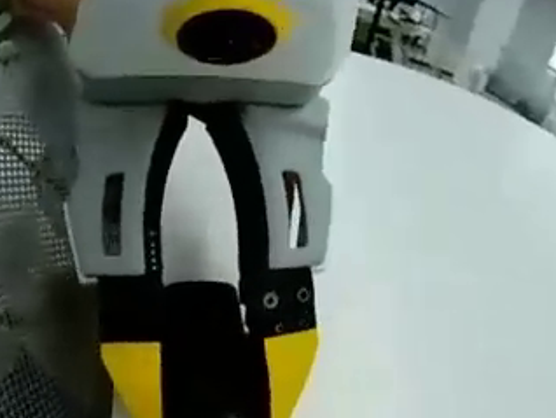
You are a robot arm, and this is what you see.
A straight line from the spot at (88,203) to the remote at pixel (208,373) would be 0.086 metres long.
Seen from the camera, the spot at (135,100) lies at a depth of 0.115 metres.
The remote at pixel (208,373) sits 0.143 metres from the camera.
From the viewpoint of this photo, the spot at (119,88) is 0.104 metres away.
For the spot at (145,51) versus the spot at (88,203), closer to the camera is the spot at (145,51).
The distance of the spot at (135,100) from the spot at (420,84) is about 0.630 metres.
